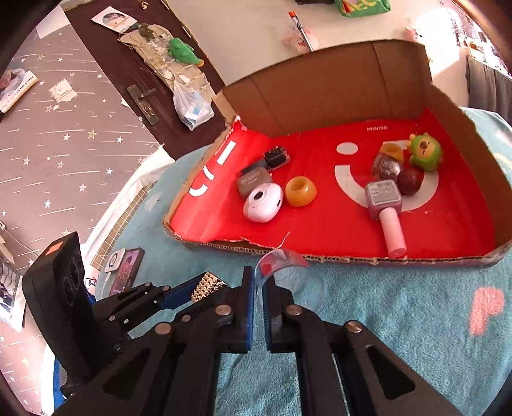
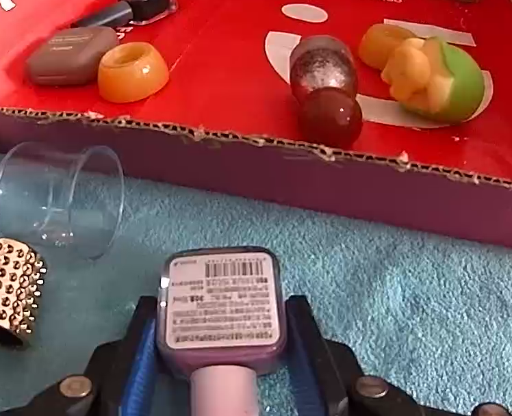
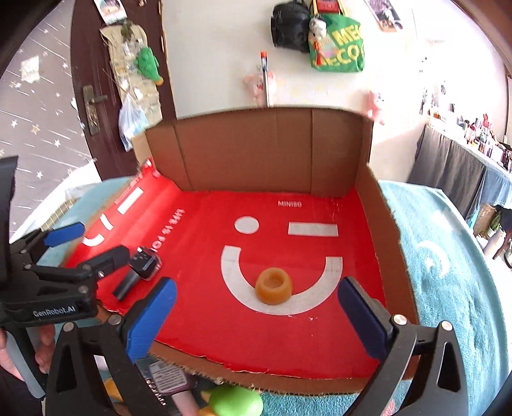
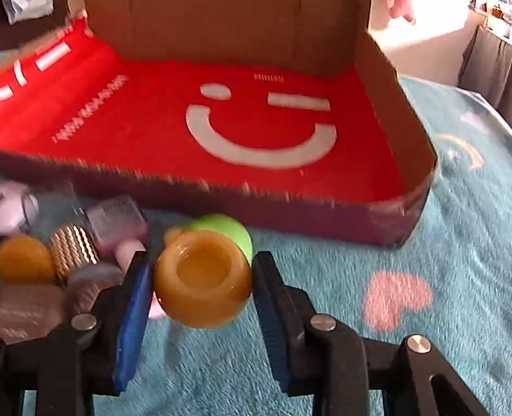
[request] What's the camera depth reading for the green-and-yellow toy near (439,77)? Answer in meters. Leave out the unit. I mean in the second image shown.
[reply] 0.161
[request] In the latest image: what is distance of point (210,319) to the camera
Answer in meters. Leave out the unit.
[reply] 0.111
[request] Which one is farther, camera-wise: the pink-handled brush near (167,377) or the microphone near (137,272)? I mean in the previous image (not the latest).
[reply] microphone
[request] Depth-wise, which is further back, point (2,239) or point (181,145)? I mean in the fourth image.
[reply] point (181,145)
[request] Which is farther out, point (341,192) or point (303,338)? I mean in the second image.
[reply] point (341,192)
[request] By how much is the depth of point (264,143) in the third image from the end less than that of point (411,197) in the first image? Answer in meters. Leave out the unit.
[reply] 0.040
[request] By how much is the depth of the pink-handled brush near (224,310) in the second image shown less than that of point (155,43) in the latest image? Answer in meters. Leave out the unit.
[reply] 0.261
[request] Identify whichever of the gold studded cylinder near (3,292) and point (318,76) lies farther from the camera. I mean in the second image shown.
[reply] point (318,76)
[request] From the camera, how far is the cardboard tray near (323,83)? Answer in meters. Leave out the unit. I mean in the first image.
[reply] 0.239
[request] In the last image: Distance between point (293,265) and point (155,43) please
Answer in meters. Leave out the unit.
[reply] 0.337
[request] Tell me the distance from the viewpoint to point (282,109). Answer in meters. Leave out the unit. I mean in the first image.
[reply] 0.308
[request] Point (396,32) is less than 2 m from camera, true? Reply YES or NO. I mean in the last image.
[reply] YES
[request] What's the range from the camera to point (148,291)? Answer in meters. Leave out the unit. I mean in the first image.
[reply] 0.166
